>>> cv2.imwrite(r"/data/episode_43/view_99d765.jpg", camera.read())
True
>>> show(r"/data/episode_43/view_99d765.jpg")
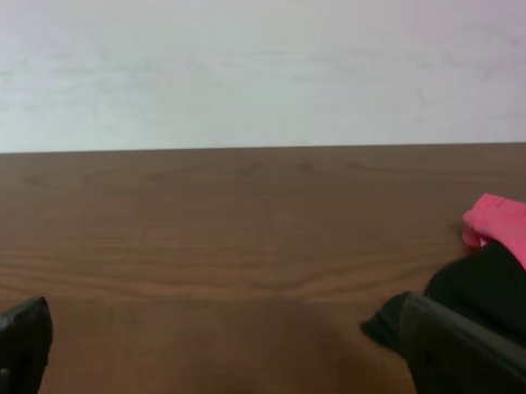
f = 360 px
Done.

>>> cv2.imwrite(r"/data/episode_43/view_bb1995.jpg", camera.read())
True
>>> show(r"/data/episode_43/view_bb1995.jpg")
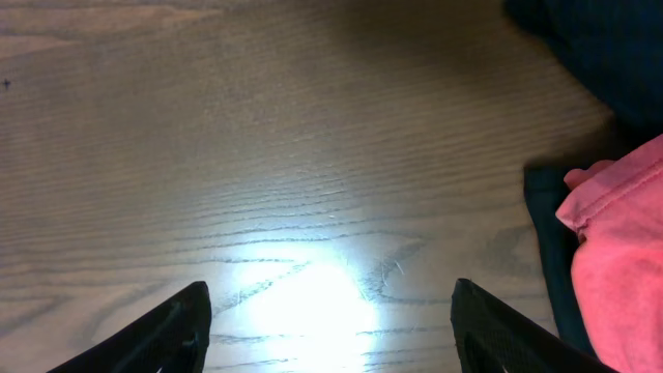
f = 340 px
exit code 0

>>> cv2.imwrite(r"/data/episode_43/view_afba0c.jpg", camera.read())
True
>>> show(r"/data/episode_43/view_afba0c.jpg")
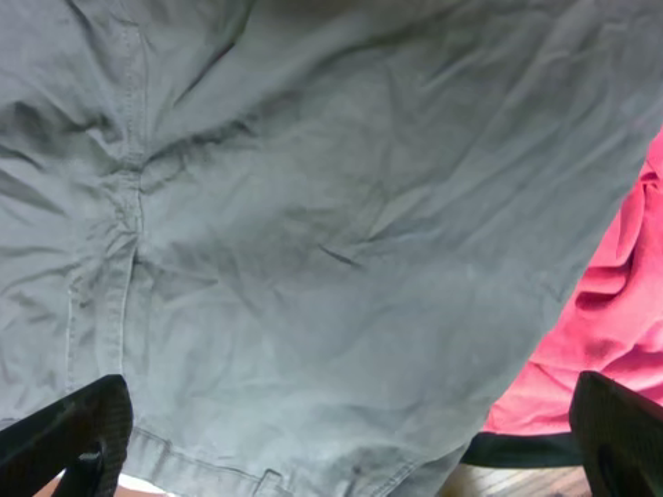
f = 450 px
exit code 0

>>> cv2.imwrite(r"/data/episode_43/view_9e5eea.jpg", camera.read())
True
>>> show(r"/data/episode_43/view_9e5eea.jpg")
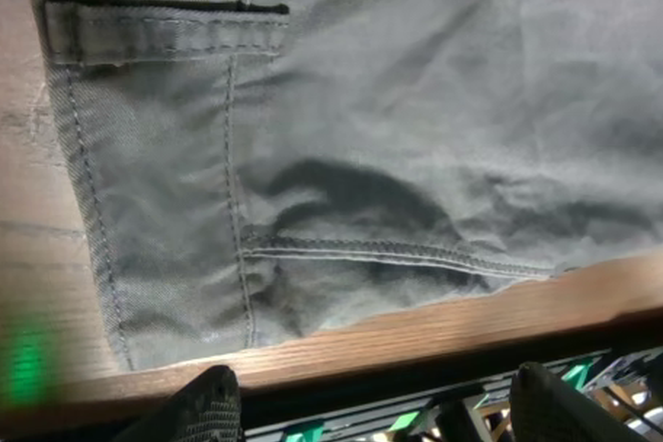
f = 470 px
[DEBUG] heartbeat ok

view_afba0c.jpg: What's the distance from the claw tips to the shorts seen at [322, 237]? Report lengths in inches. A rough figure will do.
It measures 7 inches.
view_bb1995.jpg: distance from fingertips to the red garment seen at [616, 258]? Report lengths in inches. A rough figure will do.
Distance is 9 inches.
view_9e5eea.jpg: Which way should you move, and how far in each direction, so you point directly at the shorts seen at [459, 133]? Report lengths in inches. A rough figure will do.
Move 1 inch to the right and 1 inch up to align with the shorts seen at [459, 133].
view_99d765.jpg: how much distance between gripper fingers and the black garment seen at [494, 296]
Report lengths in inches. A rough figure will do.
I estimate 11 inches.
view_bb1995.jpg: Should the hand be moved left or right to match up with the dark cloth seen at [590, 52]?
right
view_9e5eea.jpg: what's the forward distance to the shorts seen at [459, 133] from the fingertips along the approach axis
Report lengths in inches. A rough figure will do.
3 inches more.
